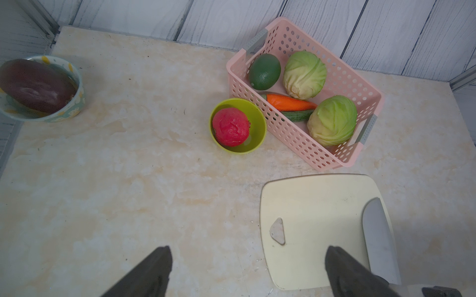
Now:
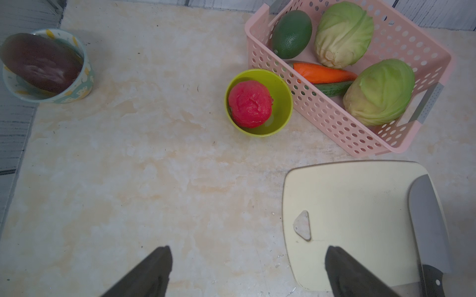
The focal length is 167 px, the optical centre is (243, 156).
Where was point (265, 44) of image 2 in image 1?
[243, 78]
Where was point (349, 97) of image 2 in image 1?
[311, 122]
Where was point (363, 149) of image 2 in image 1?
[323, 164]
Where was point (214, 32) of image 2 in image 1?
[200, 64]
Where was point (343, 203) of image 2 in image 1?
[310, 210]
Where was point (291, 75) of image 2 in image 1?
[264, 104]
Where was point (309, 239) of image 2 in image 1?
[284, 243]
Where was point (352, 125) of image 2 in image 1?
[313, 145]
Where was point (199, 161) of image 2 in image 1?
[185, 176]
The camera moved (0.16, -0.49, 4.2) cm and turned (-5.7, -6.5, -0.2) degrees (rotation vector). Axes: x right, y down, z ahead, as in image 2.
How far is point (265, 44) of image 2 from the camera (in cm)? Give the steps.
Match in image 1: (243, 78)
Lens distortion: small, but non-square pixels can throw off triangulation
Depth ≈ 32.7 cm
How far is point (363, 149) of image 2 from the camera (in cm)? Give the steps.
Match in image 1: (323, 164)
Lens distortion: small
Without the rotation = (323, 164) rotated by (5.7, 6.5, 0.2) degrees = (348, 148)
Parallax in x = 348 - 363 = -15 px
Pixels from centre = 348 - 243 = 105 px
Depth = (focal length · move right - pixels from centre · move ahead) / parallax = (167 · 0.16 - 105 · 4.2) / (-15) = (26.72 - 441) / (-15) = -414.28 / (-15) = 27.6 cm
